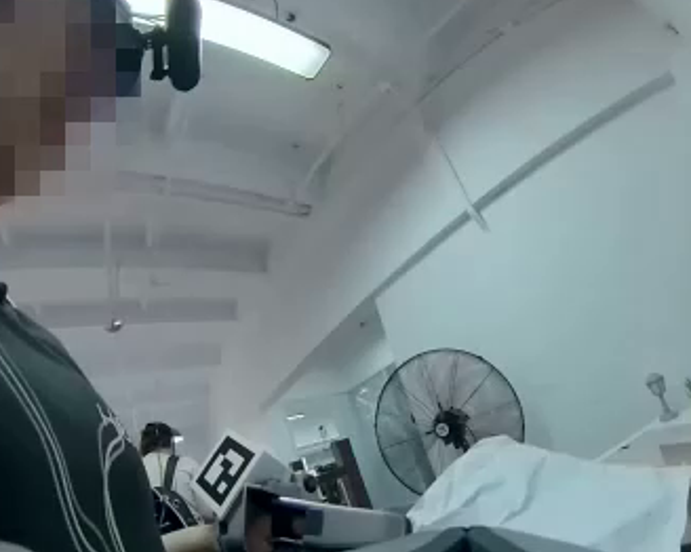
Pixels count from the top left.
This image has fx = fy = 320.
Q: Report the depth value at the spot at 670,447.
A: 0.36 m
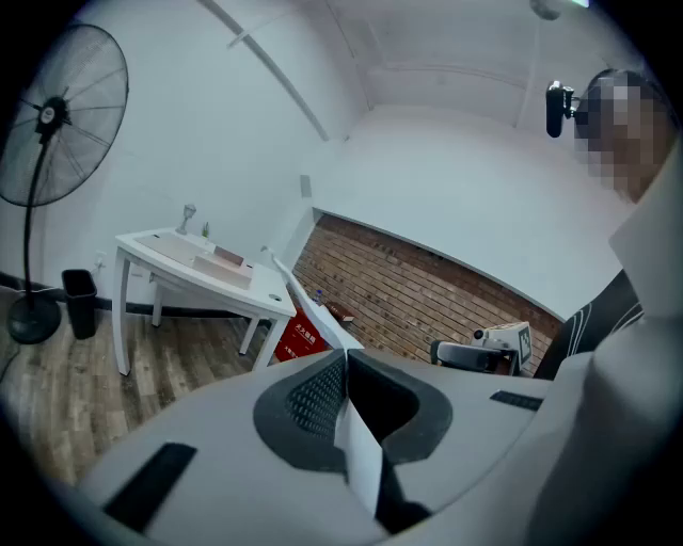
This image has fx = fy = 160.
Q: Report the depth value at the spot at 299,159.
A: 1.27 m
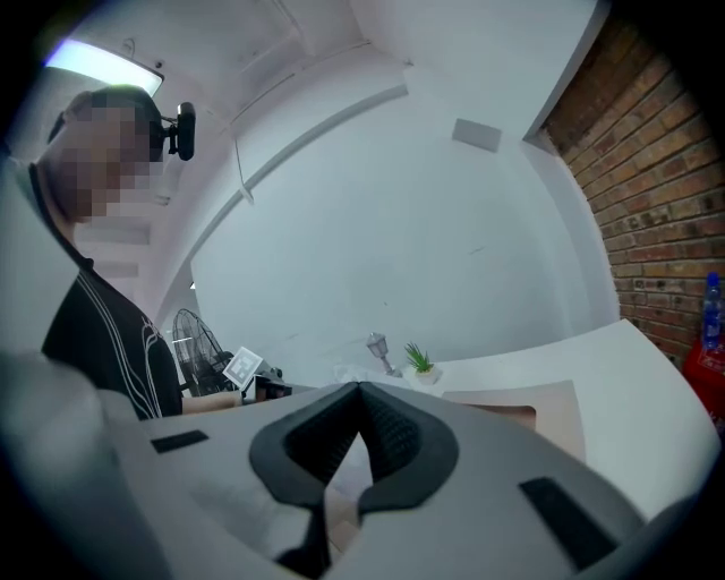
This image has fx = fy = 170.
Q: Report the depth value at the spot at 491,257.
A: 0.62 m
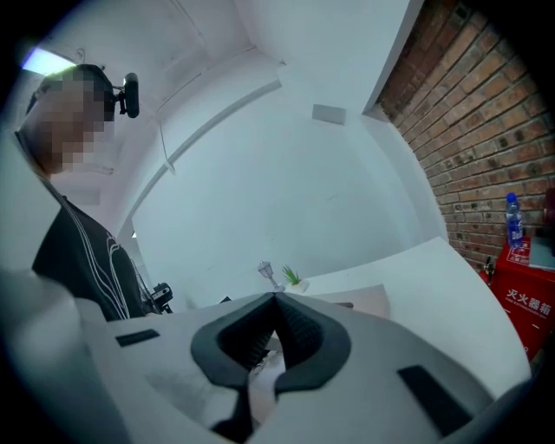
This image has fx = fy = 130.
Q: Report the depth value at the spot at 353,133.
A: 0.68 m
